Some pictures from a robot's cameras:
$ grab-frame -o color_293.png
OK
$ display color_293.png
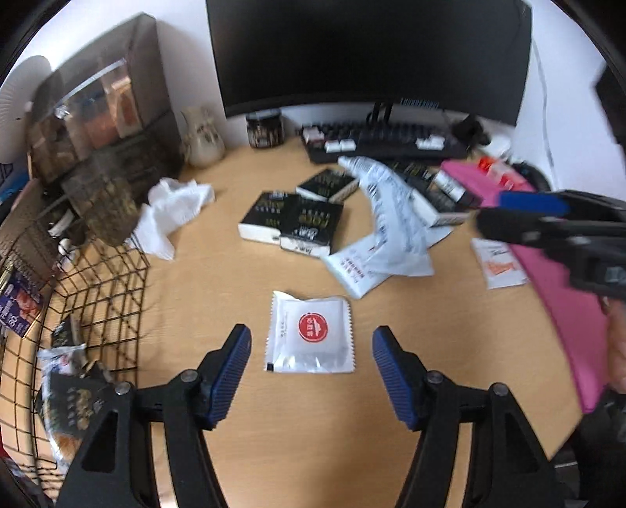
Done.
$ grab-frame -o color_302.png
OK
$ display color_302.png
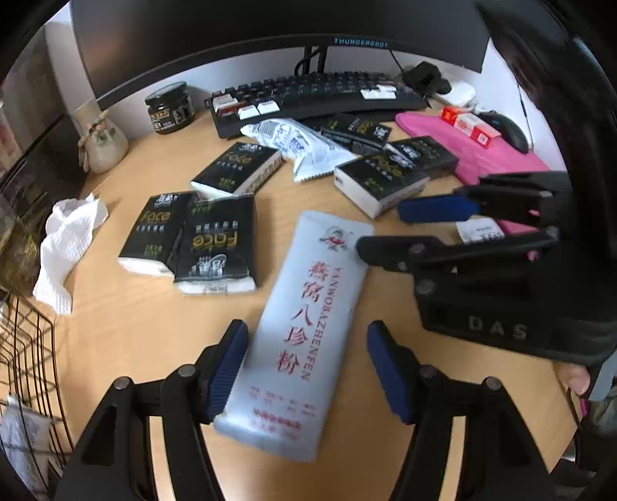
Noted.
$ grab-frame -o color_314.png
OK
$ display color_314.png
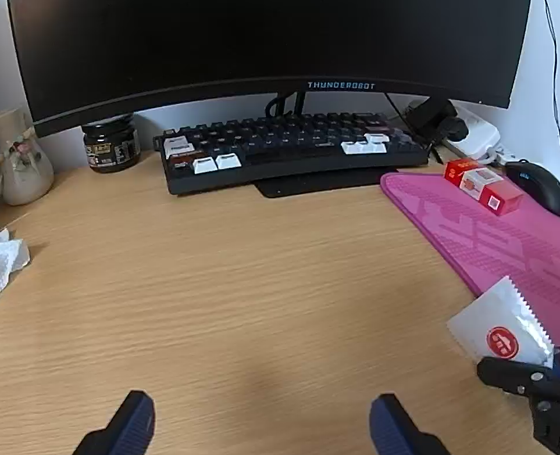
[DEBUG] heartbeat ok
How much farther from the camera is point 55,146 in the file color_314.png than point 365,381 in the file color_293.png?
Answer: 23.2 cm
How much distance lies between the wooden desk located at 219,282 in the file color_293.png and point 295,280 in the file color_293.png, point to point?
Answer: 7.1 cm
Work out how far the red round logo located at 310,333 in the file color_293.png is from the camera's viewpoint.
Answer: 16.9 cm
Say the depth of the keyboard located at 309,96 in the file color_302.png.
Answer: 24.1 cm
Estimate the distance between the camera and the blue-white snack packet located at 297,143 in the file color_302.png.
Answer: 17.8 cm
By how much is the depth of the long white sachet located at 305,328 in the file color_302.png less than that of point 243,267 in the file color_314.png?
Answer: 14.7 cm
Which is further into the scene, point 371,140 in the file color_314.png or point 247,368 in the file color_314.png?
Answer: point 371,140 in the file color_314.png
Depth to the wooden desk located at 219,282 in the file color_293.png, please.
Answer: 21.3 cm
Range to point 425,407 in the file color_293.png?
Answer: 6.1 cm
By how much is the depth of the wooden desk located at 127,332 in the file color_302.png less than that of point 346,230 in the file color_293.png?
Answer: 12.5 cm
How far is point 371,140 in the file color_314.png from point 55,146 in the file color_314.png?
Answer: 39.0 cm
